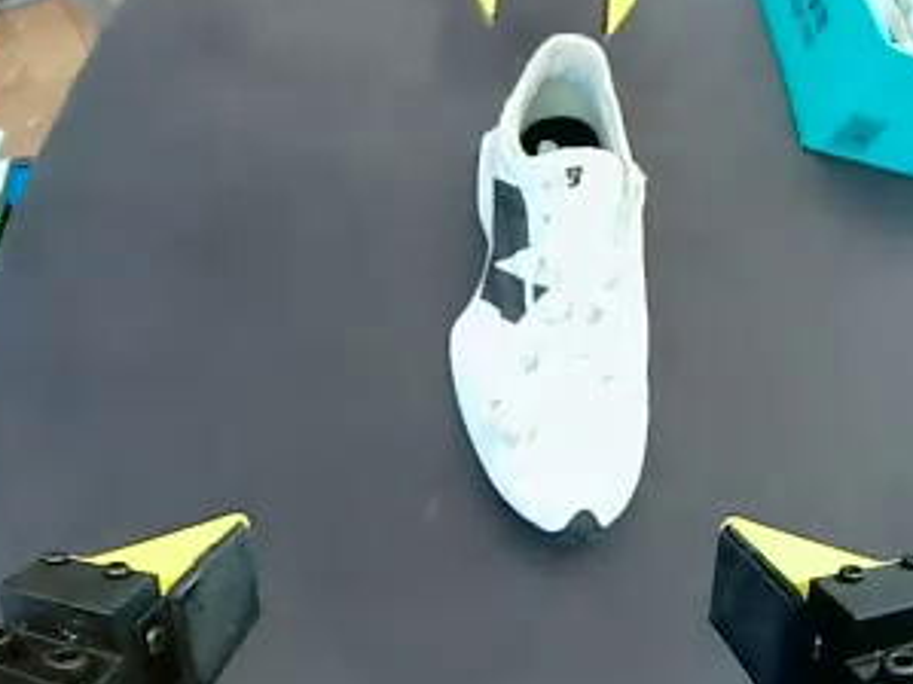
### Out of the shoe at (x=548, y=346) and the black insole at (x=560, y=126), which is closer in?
the shoe

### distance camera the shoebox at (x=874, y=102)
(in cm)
44.2 cm

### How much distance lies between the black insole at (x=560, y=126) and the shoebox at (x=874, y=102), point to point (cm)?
27.7 cm

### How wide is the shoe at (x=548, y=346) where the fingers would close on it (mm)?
91 mm

